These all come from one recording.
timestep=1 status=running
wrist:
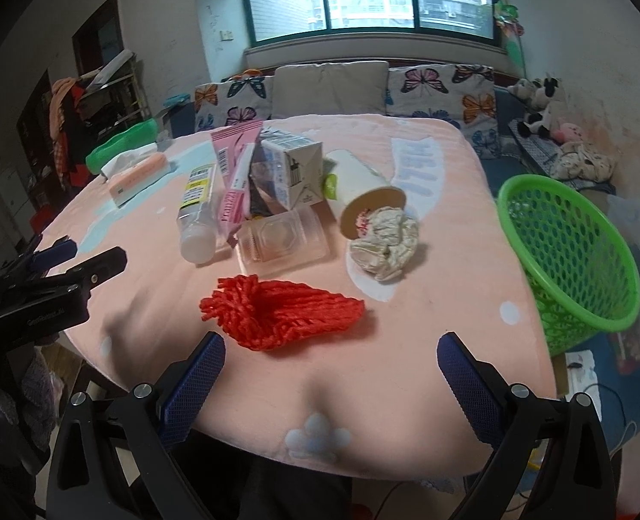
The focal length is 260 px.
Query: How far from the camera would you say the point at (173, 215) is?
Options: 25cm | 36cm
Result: 36cm
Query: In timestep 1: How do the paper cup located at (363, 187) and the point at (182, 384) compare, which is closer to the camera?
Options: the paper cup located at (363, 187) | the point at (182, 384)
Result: the point at (182, 384)
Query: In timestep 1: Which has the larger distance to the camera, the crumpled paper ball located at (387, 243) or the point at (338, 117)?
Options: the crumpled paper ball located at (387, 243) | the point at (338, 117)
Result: the point at (338, 117)
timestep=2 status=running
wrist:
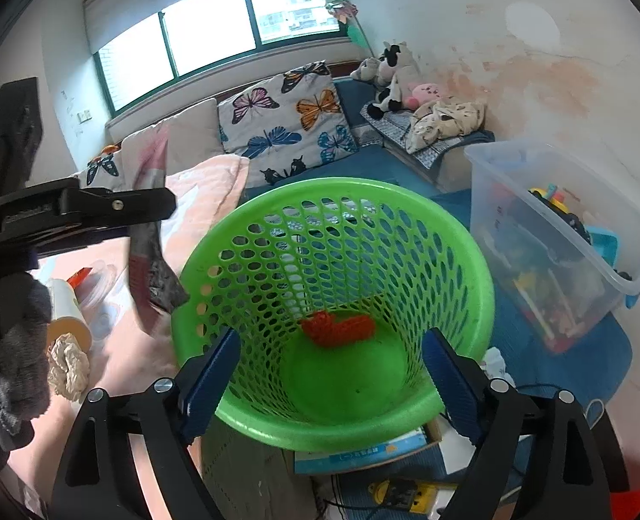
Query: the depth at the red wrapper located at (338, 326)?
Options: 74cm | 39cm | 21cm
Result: 39cm
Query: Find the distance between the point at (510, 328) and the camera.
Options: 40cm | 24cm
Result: 40cm
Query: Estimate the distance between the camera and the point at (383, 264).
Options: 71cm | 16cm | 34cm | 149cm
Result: 34cm
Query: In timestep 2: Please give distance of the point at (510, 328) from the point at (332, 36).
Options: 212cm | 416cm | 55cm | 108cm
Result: 212cm
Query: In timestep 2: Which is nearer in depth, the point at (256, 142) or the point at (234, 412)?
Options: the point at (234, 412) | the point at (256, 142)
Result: the point at (234, 412)
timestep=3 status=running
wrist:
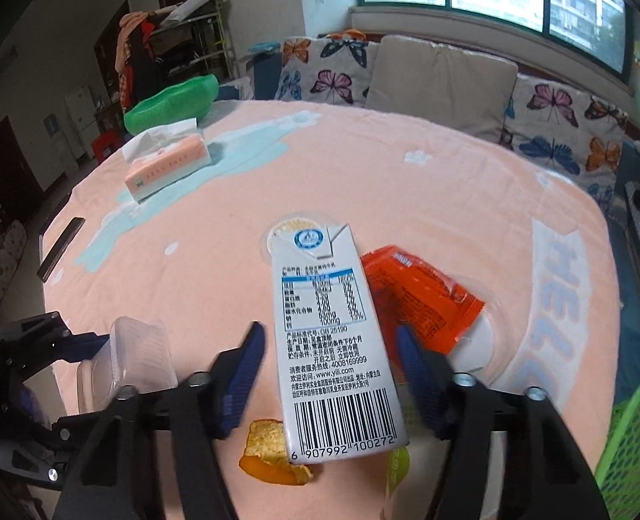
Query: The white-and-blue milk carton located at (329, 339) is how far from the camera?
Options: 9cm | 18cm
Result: 9cm
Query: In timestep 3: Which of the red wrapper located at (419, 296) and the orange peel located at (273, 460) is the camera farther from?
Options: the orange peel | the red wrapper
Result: the red wrapper
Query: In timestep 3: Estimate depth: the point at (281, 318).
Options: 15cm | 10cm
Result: 10cm
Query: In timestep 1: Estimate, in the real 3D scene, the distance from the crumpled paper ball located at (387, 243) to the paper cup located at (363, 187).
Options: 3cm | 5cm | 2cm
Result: 5cm
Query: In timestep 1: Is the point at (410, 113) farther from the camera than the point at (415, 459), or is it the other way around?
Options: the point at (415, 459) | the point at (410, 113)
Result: the point at (410, 113)
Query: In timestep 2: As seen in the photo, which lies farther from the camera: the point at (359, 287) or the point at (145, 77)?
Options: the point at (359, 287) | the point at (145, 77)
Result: the point at (145, 77)
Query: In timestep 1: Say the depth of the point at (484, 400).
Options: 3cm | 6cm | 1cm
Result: 6cm
